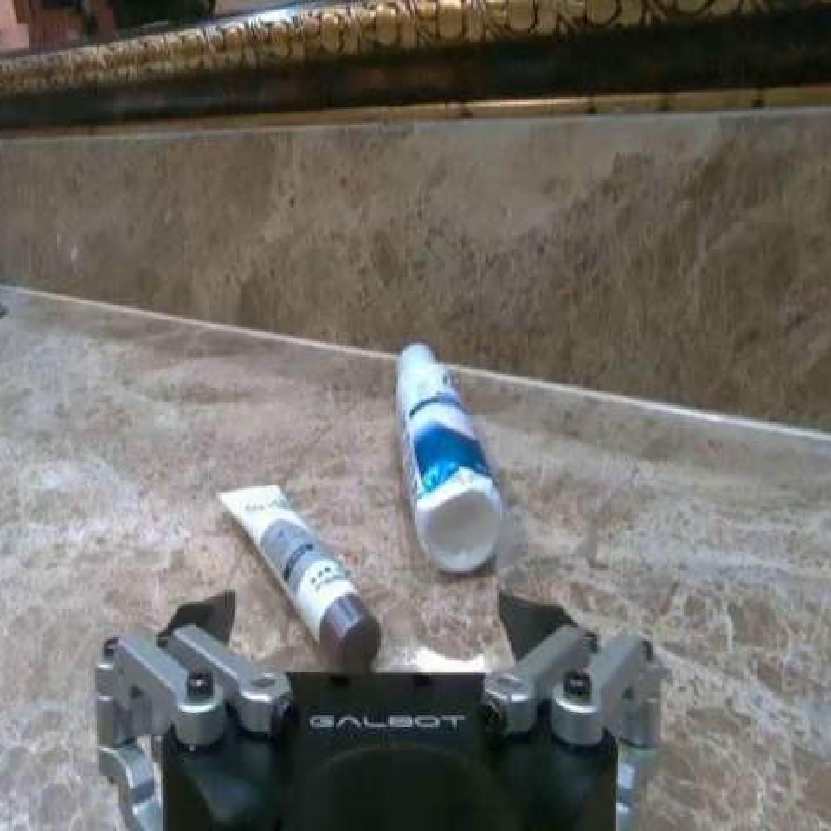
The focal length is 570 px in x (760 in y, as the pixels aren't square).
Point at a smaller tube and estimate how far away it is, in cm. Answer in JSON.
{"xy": [321, 589], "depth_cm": 22.7}
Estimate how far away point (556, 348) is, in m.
0.352
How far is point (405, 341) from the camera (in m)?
0.406
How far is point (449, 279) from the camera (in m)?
0.375
